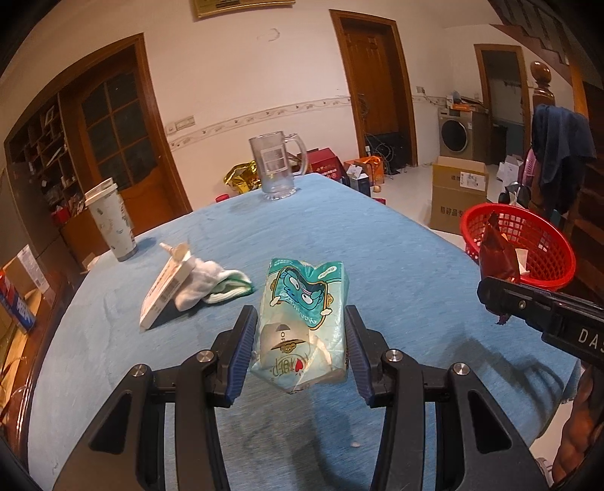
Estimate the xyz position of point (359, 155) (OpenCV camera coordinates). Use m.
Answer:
(0.669, -1.086, 2.423)

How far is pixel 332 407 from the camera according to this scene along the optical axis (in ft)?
0.462

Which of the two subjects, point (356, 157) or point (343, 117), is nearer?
point (343, 117)

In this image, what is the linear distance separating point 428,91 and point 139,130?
11.759ft

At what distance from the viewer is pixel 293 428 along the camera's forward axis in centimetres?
13.1

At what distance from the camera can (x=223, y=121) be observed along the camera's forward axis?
5.699 ft

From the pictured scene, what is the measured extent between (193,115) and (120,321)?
1975 mm

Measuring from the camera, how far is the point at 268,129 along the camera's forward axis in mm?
1930

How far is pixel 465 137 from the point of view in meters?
2.276

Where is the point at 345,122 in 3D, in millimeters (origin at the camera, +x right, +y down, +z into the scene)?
(475, -1372, 2171)

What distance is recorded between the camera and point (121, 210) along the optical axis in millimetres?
406

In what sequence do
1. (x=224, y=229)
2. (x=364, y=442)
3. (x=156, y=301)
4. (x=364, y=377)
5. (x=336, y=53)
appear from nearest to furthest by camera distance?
(x=364, y=377) < (x=364, y=442) < (x=156, y=301) < (x=224, y=229) < (x=336, y=53)

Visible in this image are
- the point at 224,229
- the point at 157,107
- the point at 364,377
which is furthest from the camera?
the point at 157,107

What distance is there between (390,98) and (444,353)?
3217 mm

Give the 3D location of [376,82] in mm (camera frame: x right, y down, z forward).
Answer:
(934, -2087, 2199)

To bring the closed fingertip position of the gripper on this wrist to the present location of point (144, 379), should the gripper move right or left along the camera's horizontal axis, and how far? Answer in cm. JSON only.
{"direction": "left", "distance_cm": 5.4}

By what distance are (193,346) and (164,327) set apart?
63 millimetres

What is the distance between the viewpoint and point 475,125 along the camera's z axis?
2.125m

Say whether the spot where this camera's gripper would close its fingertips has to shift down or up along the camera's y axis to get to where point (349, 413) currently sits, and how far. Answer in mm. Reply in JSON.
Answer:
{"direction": "down", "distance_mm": 80}

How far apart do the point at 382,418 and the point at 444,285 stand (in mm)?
153

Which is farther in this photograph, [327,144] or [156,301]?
[327,144]

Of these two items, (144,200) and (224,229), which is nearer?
(224,229)

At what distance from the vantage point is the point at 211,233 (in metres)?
0.437

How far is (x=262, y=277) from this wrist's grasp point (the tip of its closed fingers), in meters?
0.166

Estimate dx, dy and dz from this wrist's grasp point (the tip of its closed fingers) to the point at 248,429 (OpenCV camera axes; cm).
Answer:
(-3.8, 9.8, 0.2)

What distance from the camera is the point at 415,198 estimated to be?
1971 mm

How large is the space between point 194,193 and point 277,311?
2.146m
